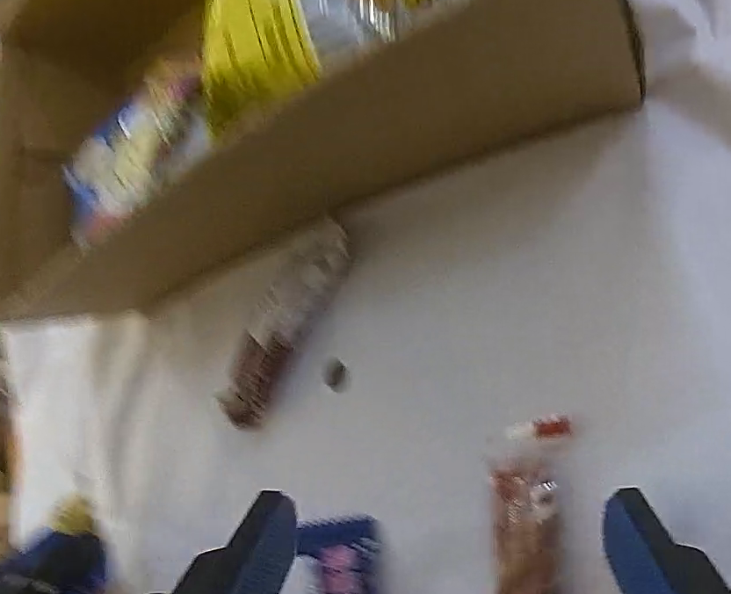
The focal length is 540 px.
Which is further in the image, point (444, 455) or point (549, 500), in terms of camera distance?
point (444, 455)

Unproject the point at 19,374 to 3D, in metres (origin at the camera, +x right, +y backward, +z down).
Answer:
(-0.324, -0.425, 0.060)

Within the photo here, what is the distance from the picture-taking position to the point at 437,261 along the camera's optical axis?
18.0cm

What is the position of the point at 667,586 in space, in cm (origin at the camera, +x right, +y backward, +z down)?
(4.6, -6.6, 4.5)

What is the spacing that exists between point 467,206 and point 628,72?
0.069 metres

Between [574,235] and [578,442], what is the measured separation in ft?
0.201

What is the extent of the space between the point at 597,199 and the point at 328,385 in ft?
0.375

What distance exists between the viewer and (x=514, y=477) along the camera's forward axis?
0.477 ft

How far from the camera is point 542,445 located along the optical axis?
0.144 meters

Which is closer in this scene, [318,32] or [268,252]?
[318,32]

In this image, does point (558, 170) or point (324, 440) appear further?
point (324, 440)

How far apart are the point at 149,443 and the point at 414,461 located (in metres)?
0.166

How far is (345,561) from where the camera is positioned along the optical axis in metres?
0.161

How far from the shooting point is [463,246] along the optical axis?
175 mm

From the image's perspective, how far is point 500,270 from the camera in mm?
165

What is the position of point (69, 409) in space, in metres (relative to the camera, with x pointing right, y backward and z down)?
(-0.210, -0.334, 0.071)

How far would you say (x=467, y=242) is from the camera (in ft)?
0.572

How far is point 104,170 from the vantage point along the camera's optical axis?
0.770 ft

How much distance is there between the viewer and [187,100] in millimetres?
227

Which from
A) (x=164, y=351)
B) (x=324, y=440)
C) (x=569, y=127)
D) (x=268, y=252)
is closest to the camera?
(x=569, y=127)

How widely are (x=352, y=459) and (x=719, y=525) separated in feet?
0.401

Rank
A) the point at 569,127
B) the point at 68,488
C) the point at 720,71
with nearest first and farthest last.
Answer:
the point at 720,71, the point at 569,127, the point at 68,488

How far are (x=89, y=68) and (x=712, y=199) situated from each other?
1.146ft
